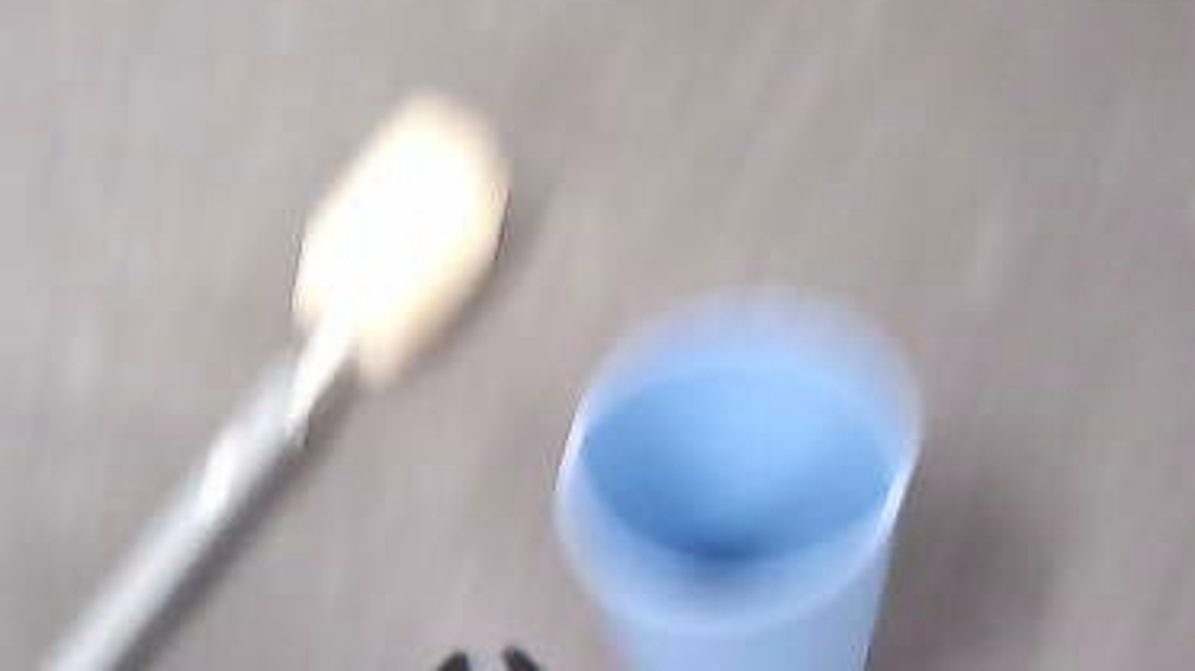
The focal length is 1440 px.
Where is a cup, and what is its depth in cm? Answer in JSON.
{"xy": [743, 438], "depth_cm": 37.6}
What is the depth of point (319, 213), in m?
0.60
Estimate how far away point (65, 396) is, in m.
0.56
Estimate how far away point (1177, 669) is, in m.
0.40
